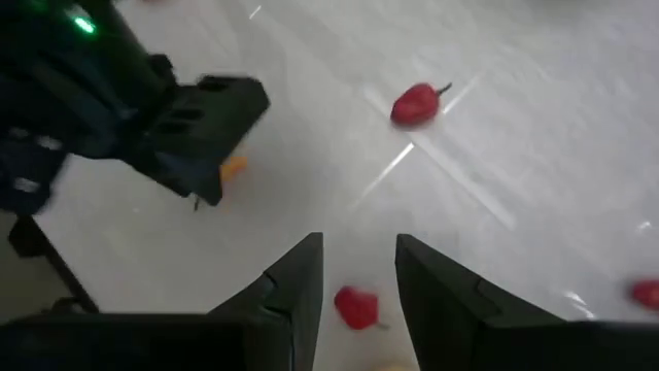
Along the gripper's pointing direction, how far is the fingertip plane from the dark-red berry? A rough figure will do.
Roughly 109 millimeters

wrist view, how much up or down to line the jaws with the dark-red berry? A rough figure will do.
Down 118 millimeters

